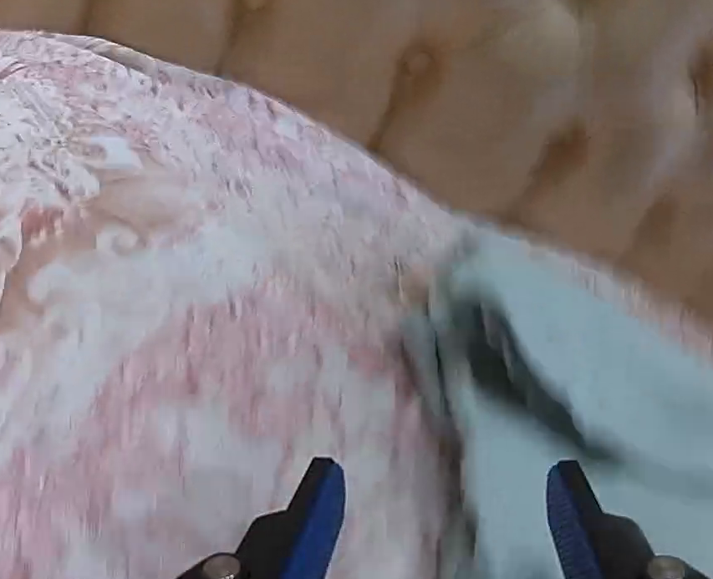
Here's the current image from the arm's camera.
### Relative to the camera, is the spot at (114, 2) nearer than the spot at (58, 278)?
no

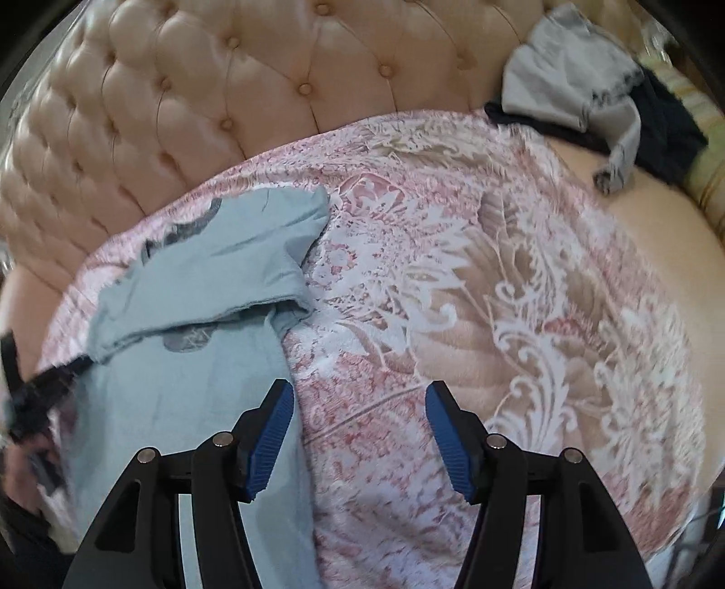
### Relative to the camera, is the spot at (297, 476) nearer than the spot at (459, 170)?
yes

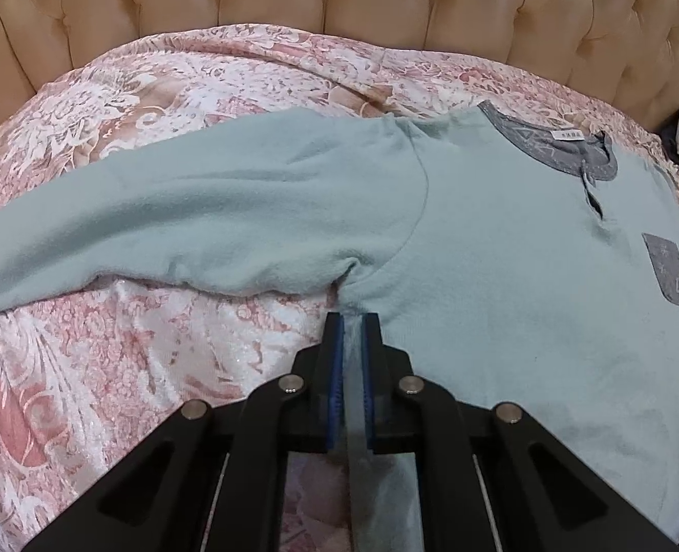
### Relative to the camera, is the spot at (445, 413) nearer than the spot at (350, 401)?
yes

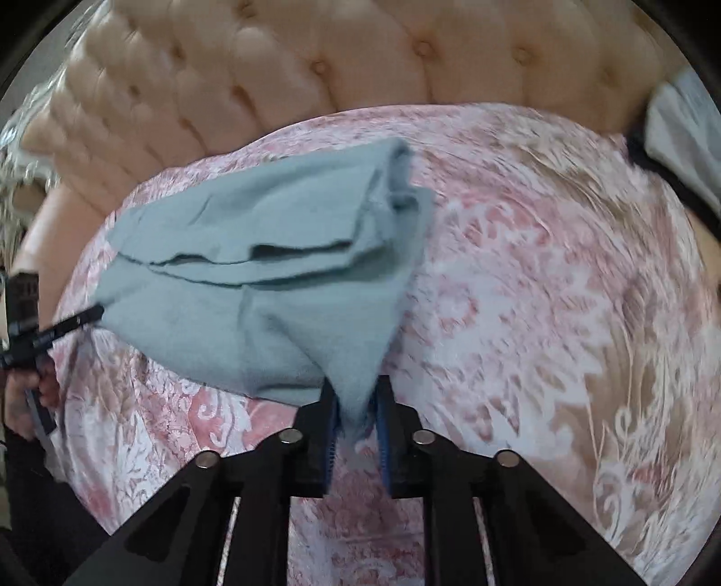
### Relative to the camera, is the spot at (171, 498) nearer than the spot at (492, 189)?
yes

